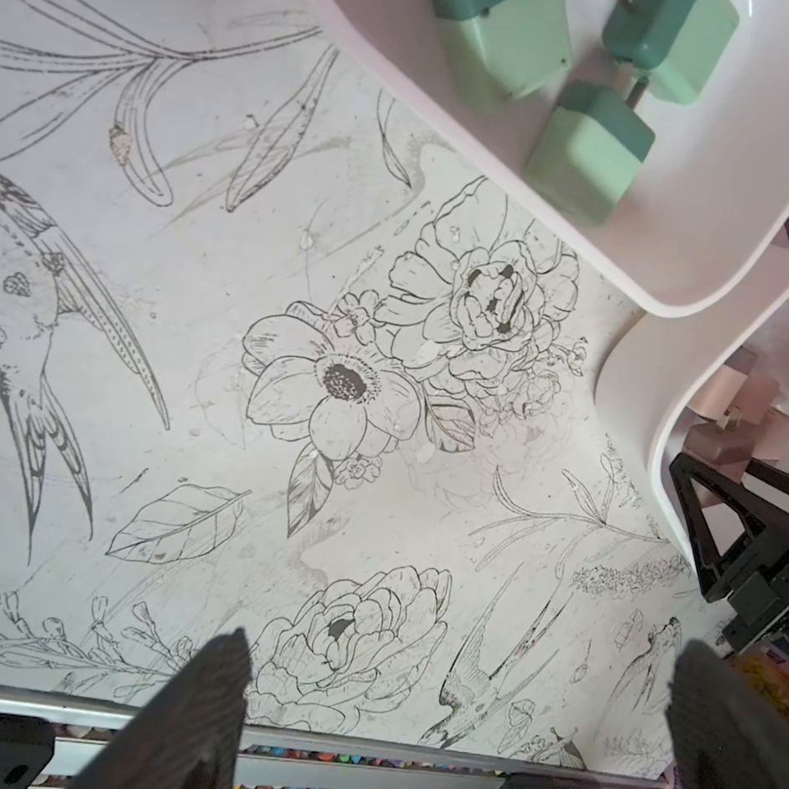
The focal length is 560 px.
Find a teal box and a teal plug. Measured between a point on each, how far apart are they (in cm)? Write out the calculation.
Teal box: at (593, 146), depth ≈ 23.3 cm
Teal plug: at (671, 23), depth ≈ 22.7 cm
Difference in the image plane ≈ 5.4 cm
Depth difference = 23.3 - 22.7 = 0.6 cm
Total distance = sqrt(difference in the image plane^2 + depth difference^2) = sqrt(5.4^2 + 0.6^2) = 5.4 cm
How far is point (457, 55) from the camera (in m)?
0.21
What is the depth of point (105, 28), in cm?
16.8
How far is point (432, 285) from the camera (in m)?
0.26
